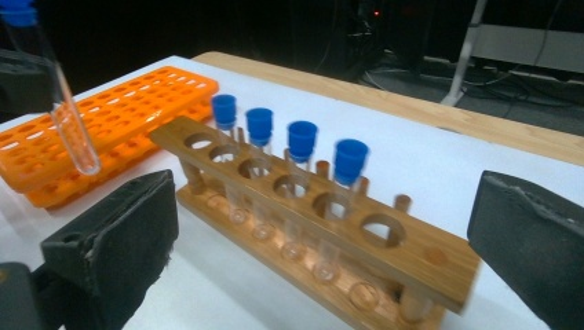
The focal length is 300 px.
[INFO] camera range to the surface at column 278, row 116: 41.4 centimetres
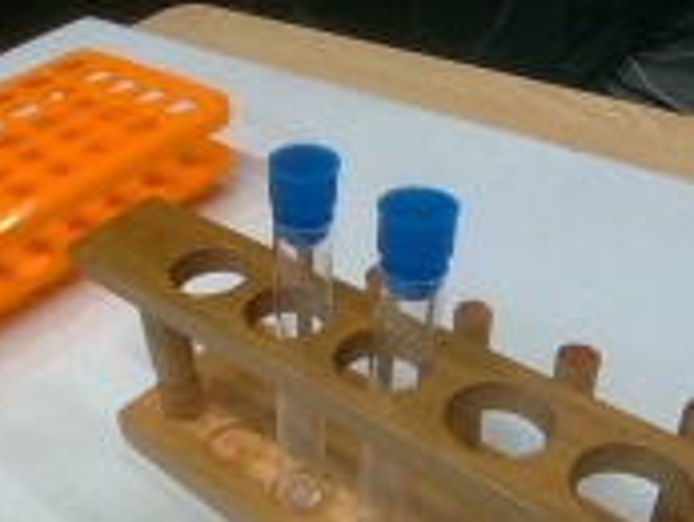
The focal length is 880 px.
[INFO] camera range to the surface at column 222, row 439: 27.8 centimetres
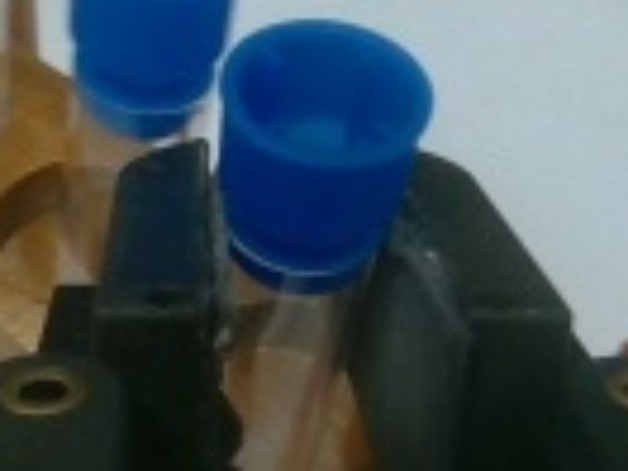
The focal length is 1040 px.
[INFO] camera range to the surface at column 497, row 83: 27.6 centimetres
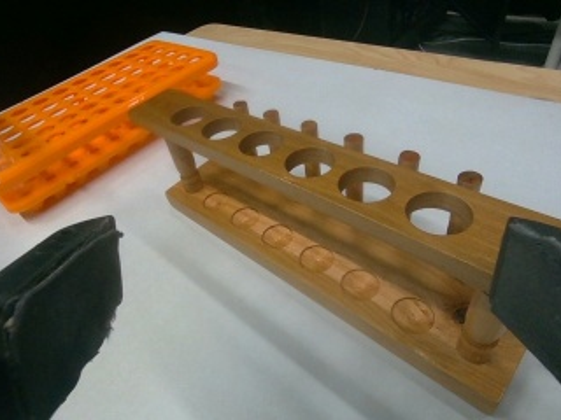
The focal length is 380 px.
[INFO] camera range to the surface at column 170, row 252: 26.3 centimetres
